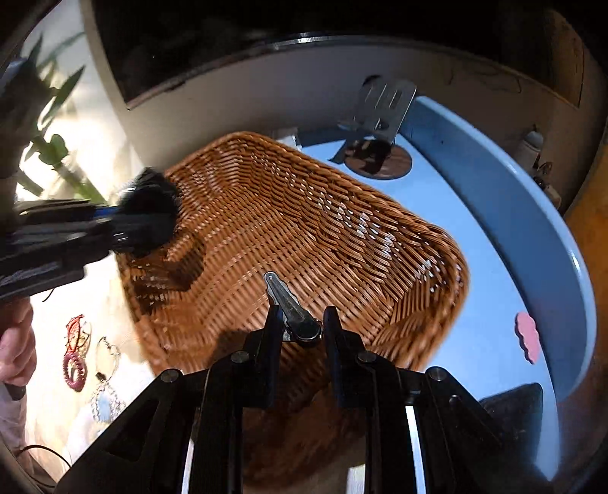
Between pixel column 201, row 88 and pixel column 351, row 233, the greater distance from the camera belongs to pixel column 201, row 88.
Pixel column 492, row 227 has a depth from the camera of 19.1 cm.
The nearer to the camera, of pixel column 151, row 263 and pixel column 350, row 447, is pixel column 350, row 447.
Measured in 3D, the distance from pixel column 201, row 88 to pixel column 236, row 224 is 23.2 cm.
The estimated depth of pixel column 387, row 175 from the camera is 26.3 cm.
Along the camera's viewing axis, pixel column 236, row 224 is 23.3 cm out.
